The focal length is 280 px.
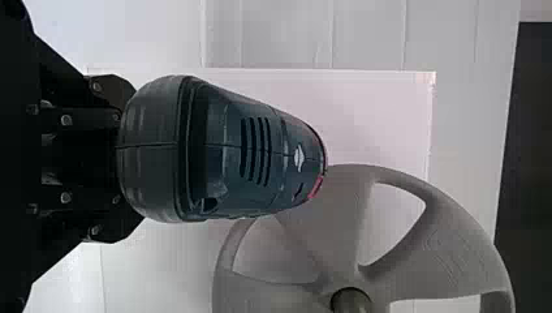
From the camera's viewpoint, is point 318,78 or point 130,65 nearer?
point 318,78

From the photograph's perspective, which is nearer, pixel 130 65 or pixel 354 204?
pixel 354 204

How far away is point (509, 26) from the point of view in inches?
35.09

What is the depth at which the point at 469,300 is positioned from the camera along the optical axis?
98.0 centimetres

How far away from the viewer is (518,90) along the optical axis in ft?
3.111

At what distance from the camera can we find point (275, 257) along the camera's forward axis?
33.3 cm

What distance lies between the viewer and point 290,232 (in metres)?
0.261

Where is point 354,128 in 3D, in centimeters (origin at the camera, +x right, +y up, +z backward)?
(9.4, 3.5, -33.1)

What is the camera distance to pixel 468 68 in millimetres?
900

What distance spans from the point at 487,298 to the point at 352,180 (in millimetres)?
180

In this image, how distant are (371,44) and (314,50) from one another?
183mm

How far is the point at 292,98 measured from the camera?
0.326 m

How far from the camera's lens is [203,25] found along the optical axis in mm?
852

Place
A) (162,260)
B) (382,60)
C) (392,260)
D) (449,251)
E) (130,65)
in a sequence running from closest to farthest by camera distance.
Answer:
1. (449,251)
2. (392,260)
3. (162,260)
4. (130,65)
5. (382,60)

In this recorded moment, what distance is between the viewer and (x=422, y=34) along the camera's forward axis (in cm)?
88.4

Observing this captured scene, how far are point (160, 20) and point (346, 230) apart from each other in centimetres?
52.1

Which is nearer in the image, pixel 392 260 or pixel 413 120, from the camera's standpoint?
pixel 392 260

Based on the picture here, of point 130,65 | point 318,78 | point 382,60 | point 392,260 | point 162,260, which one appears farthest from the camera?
point 382,60

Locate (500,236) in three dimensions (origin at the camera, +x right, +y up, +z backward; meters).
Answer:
(0.820, -0.284, -1.014)

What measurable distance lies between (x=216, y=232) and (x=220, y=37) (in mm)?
703

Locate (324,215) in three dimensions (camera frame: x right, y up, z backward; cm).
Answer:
(4.5, -5.2, -25.4)

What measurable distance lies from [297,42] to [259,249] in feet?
2.383

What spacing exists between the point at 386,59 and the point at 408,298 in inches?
31.51
